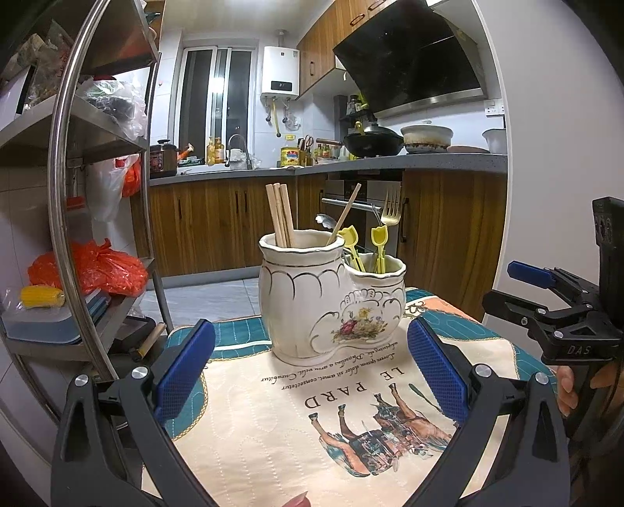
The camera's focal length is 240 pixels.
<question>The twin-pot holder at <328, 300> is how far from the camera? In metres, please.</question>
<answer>0.216 m</answer>
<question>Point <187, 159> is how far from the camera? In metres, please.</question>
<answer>1.850 m</answer>
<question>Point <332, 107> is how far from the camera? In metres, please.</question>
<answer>1.883 m</answer>
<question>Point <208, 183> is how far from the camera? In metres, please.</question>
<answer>1.451 m</answer>
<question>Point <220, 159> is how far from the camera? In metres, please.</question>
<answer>1.920 m</answer>
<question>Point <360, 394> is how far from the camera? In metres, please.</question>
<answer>0.199 m</answer>
